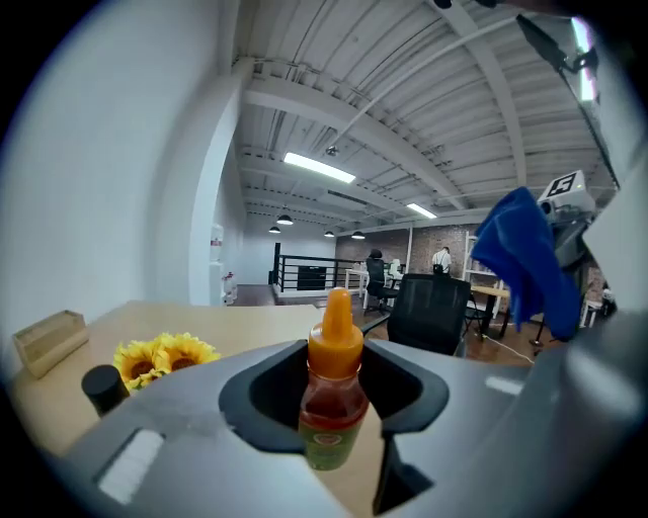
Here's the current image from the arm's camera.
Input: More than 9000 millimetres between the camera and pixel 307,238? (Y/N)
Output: N.
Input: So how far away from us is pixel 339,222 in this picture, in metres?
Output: Roughly 5.319 metres from the viewpoint.
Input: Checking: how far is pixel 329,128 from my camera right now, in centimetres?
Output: 191.0 centimetres from the camera.
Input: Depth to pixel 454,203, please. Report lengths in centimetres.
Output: I'd estimate 296.8 centimetres.
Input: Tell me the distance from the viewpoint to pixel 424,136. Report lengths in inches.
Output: Around 66.1 inches.
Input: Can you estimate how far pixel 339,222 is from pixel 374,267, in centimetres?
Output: 293.3 centimetres
